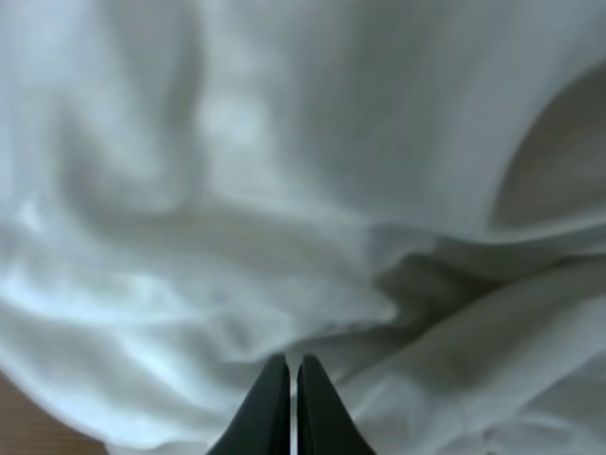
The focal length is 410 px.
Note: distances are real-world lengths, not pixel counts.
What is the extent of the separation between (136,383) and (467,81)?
0.365ft

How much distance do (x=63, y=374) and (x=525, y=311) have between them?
12.1 cm

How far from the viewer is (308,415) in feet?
0.213

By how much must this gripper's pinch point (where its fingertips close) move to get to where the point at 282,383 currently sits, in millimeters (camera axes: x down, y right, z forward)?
(-5, -2, -19)

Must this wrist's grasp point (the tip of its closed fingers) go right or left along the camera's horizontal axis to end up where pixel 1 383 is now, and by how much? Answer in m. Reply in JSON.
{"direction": "left", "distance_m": 0.079}

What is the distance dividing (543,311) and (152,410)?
0.107m

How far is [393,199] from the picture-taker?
86 mm

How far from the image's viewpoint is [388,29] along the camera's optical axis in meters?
0.070

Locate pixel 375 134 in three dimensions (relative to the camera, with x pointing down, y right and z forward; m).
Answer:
(-0.018, 0.014, 0.080)

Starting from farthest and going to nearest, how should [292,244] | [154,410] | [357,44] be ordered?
[154,410]
[292,244]
[357,44]

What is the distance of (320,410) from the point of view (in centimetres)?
6.6

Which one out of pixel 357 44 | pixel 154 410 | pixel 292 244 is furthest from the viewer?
pixel 154 410

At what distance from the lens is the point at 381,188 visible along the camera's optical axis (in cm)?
8.5

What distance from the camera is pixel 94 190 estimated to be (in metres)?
0.085

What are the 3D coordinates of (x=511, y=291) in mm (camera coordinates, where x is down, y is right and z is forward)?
(16, 51, 101)

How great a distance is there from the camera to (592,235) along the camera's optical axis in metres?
0.091

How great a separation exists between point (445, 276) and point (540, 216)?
2.4 cm

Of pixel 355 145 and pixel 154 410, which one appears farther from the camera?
pixel 154 410

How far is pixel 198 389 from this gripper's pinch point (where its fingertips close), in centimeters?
3.5

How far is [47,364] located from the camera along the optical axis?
0.354ft

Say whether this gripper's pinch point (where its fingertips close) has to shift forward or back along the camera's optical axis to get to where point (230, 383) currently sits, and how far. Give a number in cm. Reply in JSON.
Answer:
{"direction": "forward", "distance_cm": 1.8}

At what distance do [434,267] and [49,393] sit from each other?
10.7 cm

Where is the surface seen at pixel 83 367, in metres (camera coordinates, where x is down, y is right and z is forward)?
(0.038, -0.060, 0.111)

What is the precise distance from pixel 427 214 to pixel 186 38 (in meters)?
0.059

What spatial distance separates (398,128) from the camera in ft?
0.260

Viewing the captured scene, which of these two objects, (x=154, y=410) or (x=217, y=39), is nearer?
(x=217, y=39)
